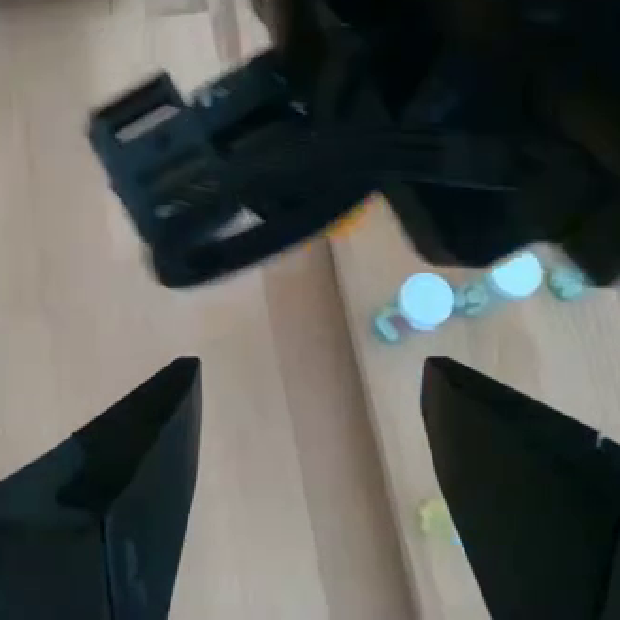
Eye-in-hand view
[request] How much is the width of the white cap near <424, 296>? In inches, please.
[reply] 1.0 in
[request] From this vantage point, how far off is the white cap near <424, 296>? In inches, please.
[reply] 11.8 in
